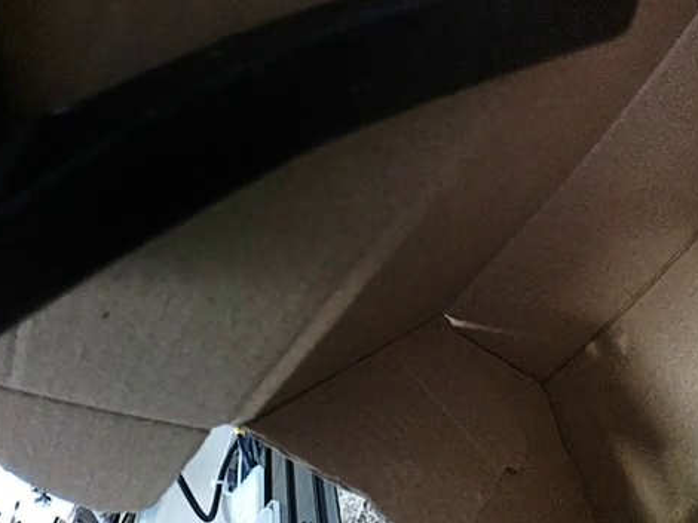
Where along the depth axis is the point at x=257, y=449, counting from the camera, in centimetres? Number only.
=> 37.9
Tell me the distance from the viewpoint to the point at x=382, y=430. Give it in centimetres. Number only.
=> 9.4
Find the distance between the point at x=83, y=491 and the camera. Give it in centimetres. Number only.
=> 7.5
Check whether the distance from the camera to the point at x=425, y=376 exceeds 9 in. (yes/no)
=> No
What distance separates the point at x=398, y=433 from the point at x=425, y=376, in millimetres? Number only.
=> 19
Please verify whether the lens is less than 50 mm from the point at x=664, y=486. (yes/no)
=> No
